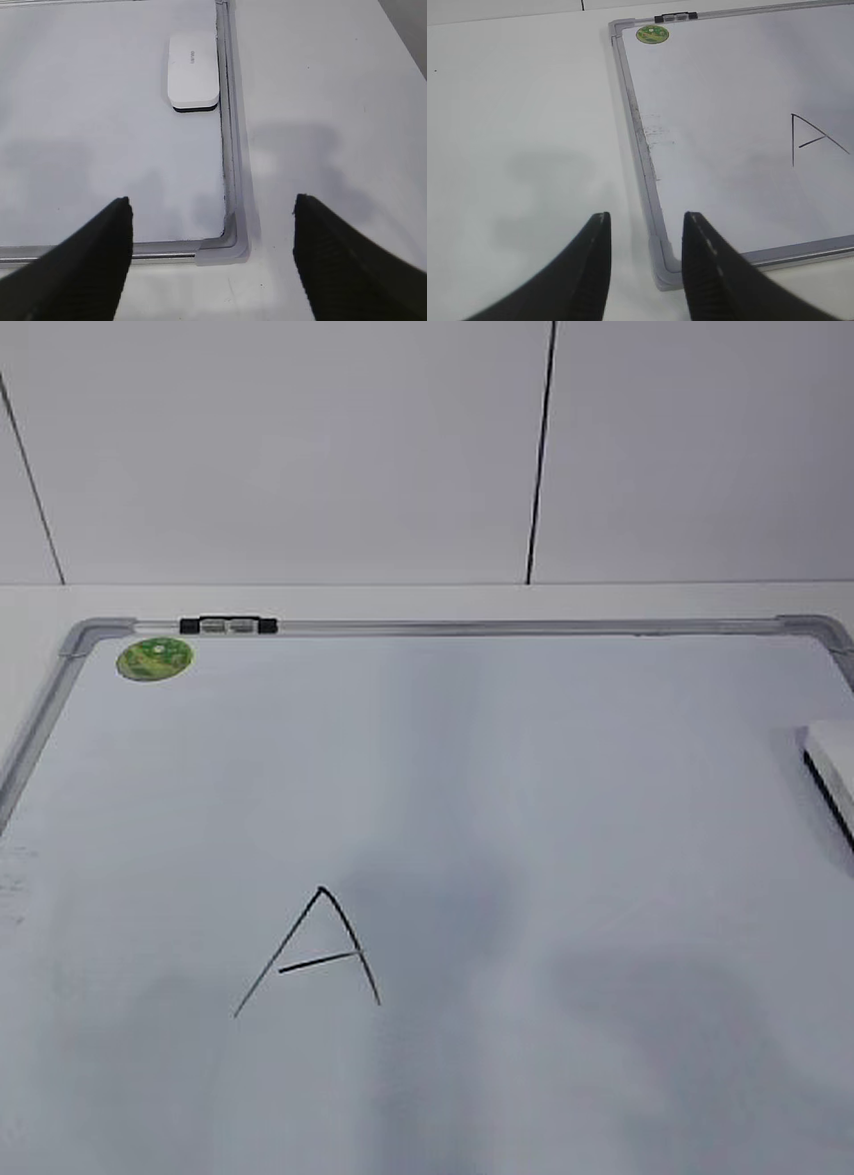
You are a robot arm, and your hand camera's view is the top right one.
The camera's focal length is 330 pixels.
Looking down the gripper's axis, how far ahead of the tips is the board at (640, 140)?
0.278 meters.
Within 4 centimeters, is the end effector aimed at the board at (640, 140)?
No.
